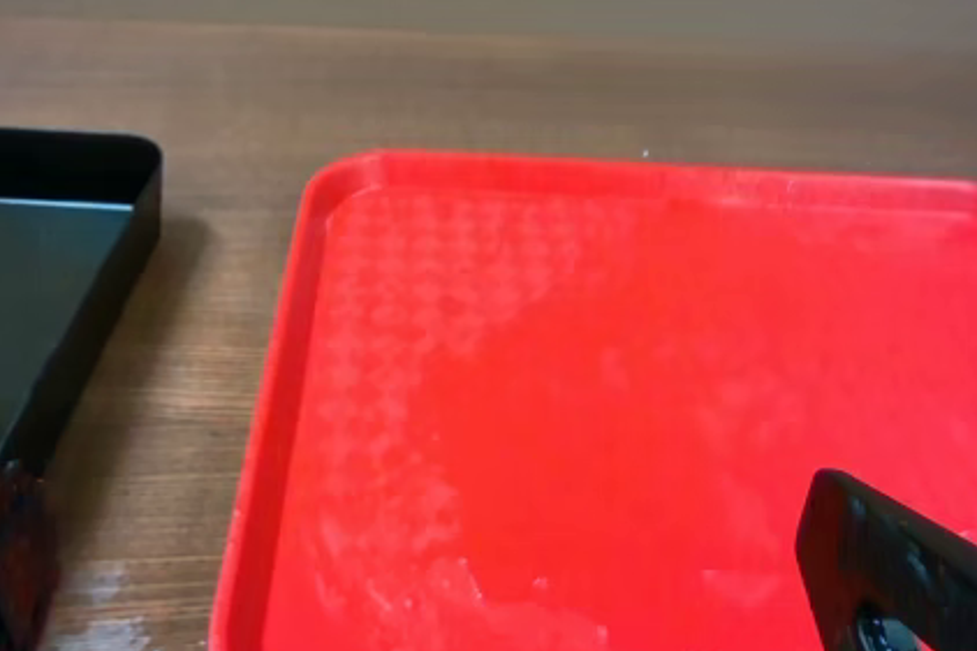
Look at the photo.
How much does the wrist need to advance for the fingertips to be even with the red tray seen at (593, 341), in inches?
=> 7.9 inches
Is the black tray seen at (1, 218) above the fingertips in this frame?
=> Yes
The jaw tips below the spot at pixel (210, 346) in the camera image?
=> Yes
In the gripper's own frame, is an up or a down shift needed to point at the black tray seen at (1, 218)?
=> Down
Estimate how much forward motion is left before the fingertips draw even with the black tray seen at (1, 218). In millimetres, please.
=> 255 millimetres
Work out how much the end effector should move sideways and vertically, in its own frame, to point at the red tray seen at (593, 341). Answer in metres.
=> Right by 0.071 metres / down by 0.105 metres
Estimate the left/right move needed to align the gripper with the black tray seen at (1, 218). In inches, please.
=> Left by 8.0 inches
